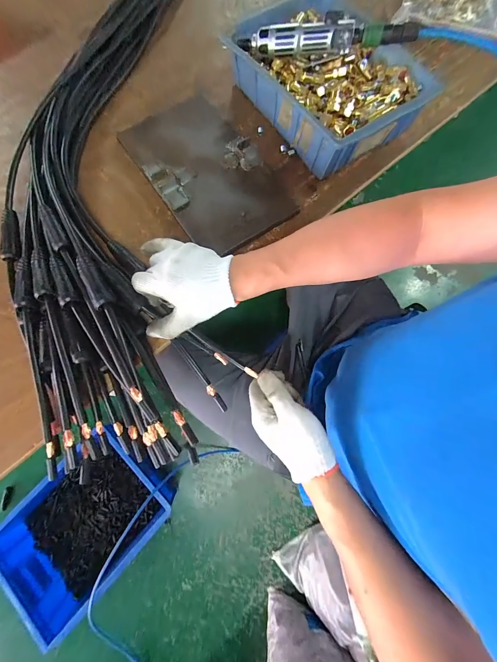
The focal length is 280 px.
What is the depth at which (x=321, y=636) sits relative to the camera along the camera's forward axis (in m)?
0.951

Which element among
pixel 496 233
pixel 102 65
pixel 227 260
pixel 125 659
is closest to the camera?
pixel 496 233

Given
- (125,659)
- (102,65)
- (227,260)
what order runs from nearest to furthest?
(227,260) → (102,65) → (125,659)

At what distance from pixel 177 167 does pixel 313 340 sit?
42.3 centimetres

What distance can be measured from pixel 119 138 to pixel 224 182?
208mm

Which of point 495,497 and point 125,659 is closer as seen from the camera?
point 495,497

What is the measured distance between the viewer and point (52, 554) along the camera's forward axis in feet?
3.190

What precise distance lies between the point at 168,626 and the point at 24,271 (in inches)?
47.13

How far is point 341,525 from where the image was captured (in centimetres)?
33.3

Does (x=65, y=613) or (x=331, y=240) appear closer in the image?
(x=331, y=240)

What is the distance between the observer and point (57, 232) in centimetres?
34.3

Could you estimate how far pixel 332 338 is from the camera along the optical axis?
598 mm

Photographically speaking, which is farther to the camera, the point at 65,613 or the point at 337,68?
the point at 65,613

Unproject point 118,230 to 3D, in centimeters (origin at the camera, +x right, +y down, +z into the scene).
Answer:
(-20.8, -16.6, 40.6)

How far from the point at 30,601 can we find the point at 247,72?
4.653 ft

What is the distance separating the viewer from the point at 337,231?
0.342 metres

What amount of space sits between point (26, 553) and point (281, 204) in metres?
1.281

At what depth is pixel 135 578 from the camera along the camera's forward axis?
1.011 metres

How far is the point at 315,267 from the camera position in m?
0.354

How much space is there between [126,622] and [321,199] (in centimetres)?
136.3

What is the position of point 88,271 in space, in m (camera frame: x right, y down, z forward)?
(-0.205, -0.081, 0.327)

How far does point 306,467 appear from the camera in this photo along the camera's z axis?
0.350 m

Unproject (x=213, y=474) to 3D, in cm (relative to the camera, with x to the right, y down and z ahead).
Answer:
(-13.9, 51.0, 109.5)
